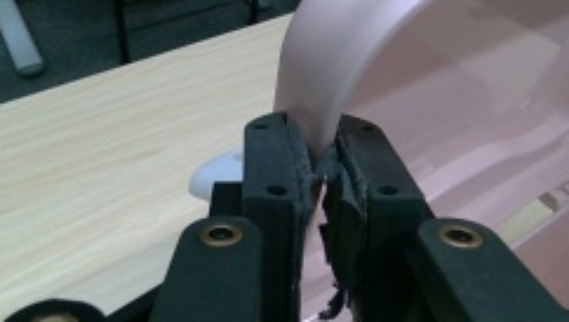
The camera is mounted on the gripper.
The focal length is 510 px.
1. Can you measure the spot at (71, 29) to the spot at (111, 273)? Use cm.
138.1 centimeters
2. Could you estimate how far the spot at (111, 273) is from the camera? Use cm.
34.9 centimeters
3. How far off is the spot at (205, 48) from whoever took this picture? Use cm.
52.0 centimeters
